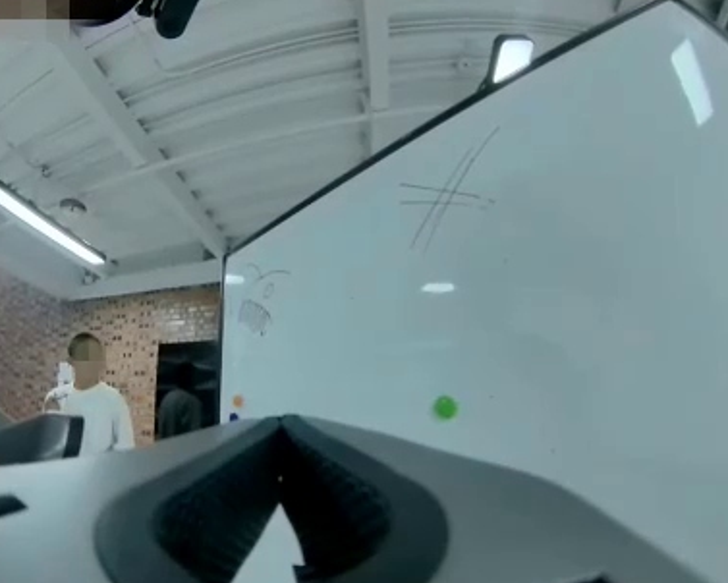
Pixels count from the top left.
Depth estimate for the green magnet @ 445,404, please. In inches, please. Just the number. 15.2
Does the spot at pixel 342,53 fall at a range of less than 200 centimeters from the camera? Yes.
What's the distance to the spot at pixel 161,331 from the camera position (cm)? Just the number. 239.0
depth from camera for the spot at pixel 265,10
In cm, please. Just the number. 99.0
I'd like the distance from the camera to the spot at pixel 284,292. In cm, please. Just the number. 60.4
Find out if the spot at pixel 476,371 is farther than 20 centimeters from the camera Yes.
